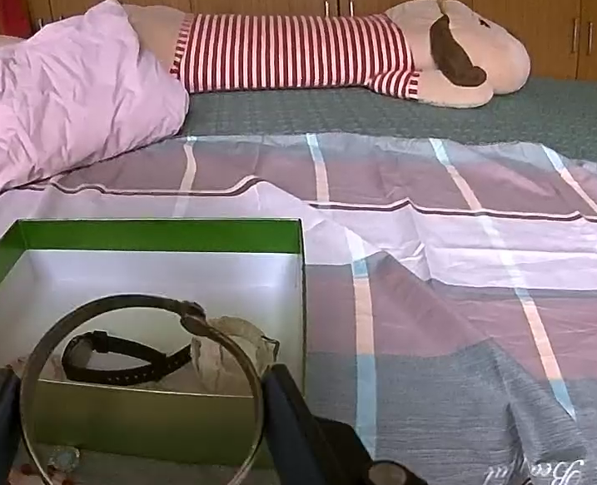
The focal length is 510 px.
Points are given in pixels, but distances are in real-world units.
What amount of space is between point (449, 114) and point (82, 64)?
2.223 feet

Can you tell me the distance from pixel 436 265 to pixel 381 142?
322mm

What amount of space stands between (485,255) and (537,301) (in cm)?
8.7

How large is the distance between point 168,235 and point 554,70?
4.414 feet

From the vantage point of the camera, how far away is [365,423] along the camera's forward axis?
0.350 meters

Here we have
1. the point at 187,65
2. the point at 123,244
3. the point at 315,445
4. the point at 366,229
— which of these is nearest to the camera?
the point at 315,445

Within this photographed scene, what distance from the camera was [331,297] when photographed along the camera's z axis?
472 millimetres

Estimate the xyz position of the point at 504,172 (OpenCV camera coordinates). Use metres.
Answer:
(0.311, -0.099, 0.714)

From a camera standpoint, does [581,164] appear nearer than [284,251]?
No

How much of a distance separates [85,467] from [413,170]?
22.44 inches

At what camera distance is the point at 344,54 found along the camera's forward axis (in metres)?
1.051

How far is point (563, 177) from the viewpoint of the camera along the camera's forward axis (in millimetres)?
709

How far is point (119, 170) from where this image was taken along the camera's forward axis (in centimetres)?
71.2

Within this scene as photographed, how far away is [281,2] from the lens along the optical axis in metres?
1.210

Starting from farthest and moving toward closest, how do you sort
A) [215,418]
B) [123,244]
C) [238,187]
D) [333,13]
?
[333,13] → [238,187] → [123,244] → [215,418]

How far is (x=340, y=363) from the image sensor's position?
0.401m

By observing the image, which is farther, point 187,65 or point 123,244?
point 187,65

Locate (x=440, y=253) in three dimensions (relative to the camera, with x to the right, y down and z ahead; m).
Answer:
(0.154, 0.011, 0.537)

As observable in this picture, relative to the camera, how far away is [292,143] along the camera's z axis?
0.789m

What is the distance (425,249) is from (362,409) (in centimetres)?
22.8

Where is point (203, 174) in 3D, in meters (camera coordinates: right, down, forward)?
(-0.130, -0.095, 0.698)

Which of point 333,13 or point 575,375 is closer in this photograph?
point 575,375

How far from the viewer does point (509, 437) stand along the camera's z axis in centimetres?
33.4
